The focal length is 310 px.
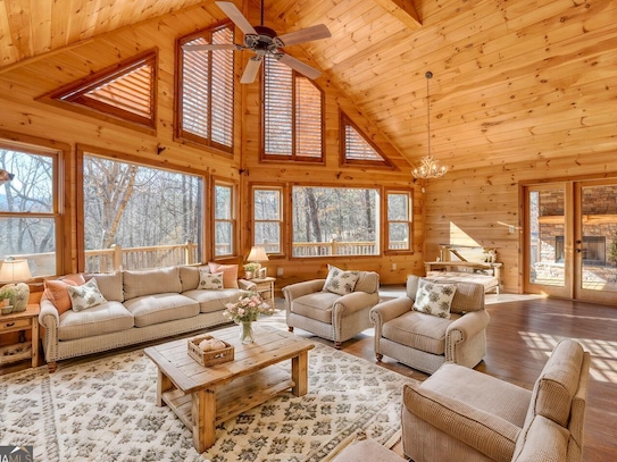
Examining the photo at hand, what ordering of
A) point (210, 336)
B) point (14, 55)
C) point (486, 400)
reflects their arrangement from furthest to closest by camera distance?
point (14, 55) > point (210, 336) > point (486, 400)

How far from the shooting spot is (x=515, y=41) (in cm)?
406

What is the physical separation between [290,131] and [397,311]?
4.53 m

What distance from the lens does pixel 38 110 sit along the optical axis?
375 centimetres

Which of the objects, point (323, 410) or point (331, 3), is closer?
point (323, 410)

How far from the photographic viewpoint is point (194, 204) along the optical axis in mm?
5827

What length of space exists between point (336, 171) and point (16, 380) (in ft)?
18.5

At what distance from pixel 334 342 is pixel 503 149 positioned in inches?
196

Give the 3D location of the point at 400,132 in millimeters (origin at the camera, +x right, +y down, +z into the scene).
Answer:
(1992, -2125, 6636)

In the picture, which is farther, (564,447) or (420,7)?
(420,7)

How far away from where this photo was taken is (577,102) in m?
4.39

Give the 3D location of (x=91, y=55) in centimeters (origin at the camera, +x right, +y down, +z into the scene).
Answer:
(-274, -224, 412)

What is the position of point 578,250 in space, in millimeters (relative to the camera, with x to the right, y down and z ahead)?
(4988, 353, 5547)

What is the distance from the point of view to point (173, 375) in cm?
220

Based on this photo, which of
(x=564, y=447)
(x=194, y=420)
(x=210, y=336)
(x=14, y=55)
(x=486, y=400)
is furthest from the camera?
(x=14, y=55)

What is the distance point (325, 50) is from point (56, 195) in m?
4.92

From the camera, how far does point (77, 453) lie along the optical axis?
2074 mm

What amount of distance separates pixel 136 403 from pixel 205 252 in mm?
3083

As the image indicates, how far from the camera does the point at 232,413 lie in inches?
88.6

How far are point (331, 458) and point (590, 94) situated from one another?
556 cm

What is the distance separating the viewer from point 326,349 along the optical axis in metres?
3.60

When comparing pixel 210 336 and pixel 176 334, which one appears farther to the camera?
pixel 176 334

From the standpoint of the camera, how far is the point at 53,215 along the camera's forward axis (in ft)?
12.9
